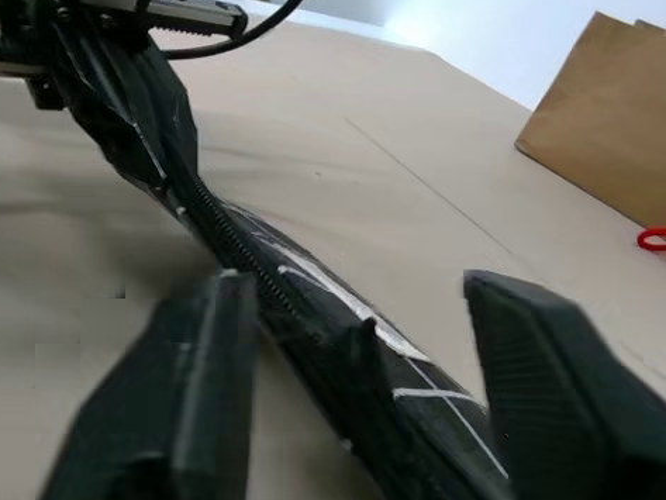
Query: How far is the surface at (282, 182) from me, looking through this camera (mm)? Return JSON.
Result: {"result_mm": 347}
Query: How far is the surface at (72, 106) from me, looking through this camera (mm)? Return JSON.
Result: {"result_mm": 191}
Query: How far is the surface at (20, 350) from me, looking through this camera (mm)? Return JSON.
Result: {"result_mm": 173}
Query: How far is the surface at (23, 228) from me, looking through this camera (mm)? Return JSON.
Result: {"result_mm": 219}
